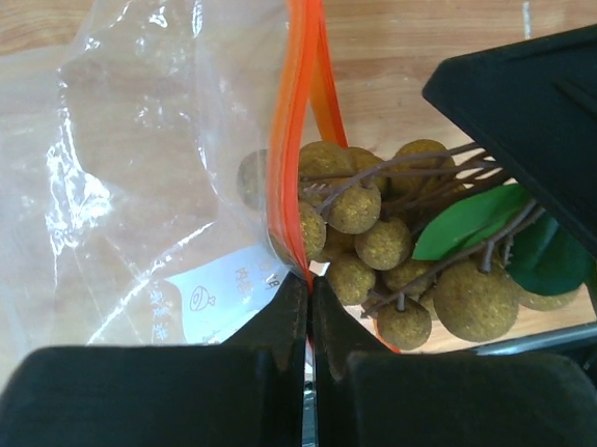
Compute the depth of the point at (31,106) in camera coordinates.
26.3cm
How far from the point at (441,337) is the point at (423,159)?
28.8cm
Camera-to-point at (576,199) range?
9.8cm
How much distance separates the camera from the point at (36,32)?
25.1cm
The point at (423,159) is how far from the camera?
15.1cm
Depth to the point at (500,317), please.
12.8cm
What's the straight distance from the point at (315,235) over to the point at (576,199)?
7.7cm
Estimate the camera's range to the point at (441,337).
38.8cm
